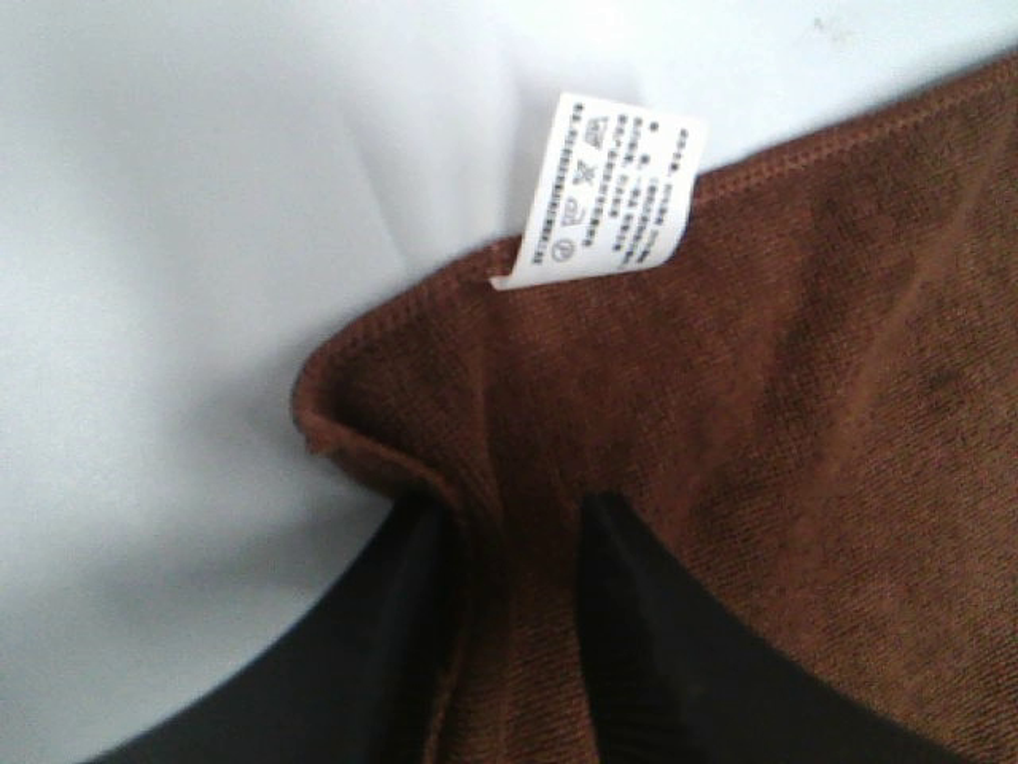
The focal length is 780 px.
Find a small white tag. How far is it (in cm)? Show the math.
Pixel: (613, 194)
Opposite edges: (583, 275), (623, 103)
Apparent size = sqrt((623 - 583)**2 + (275 - 103)**2) = 177 px
Physical size ~ 2.6 cm
Distance from the camera = focal length * physical size / apparent size = 780 * 2.6 / 177 = 11.5 cm
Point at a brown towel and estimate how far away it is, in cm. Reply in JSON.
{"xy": [792, 393], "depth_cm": 14.1}
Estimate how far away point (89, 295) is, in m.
0.11
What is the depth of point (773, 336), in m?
0.14
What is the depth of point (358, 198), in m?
0.12
